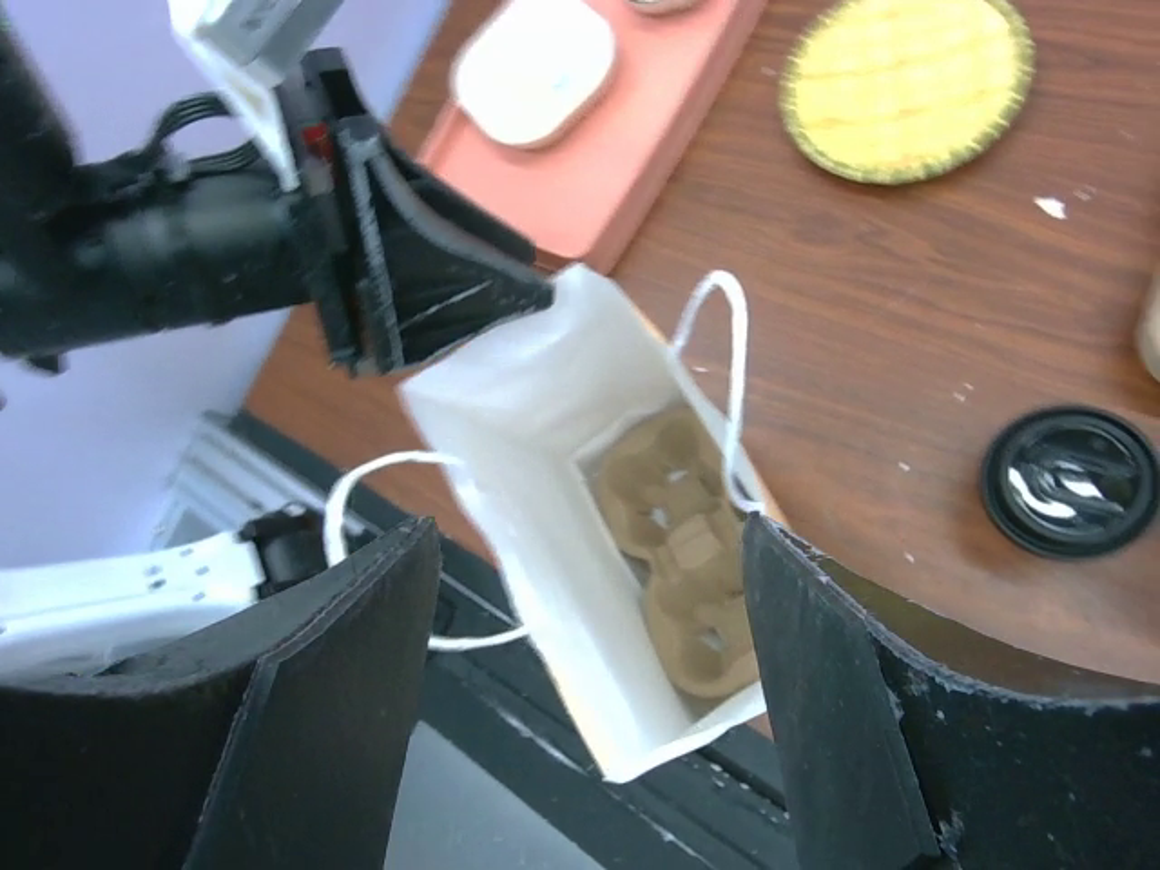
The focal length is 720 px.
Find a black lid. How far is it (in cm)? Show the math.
Location: (1070, 472)
Endpoints: (1071, 406), (1071, 557)
Size in the image = 557 - 406 = 151 px
True size ≈ 8.5 cm
Distance from the camera = focal length · true size / size in the image = 720 · 8.5 / 151 = 40.5 cm
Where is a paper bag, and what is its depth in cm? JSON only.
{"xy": [530, 399], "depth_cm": 42.0}
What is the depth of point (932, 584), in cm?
49.4
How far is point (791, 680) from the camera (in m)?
0.11
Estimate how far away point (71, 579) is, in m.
0.44
